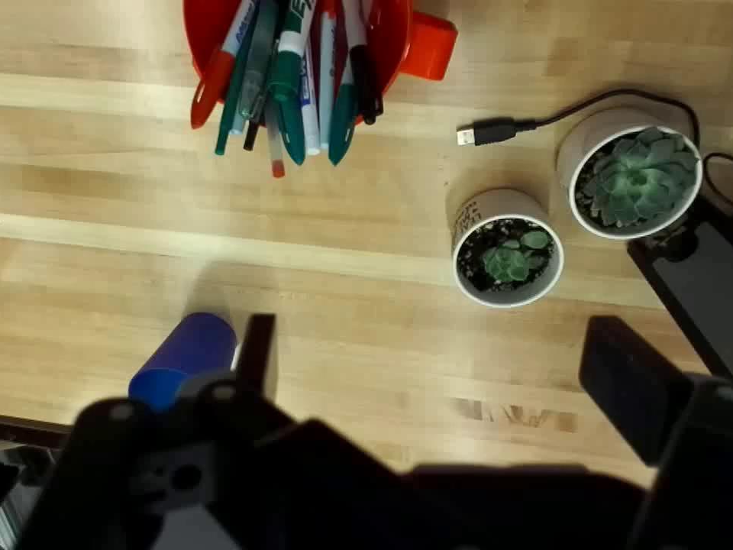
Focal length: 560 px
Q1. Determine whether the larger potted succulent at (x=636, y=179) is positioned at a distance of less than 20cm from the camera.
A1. No.

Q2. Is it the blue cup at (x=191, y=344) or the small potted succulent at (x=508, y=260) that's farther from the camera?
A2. The blue cup.

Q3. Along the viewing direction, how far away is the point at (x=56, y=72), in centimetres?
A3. Roughly 43.7cm.

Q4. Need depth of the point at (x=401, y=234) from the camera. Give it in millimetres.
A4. Roughly 488mm.

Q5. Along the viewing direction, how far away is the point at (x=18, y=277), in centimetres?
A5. Roughly 54.9cm.

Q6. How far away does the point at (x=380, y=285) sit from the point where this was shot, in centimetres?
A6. Roughly 51.8cm.

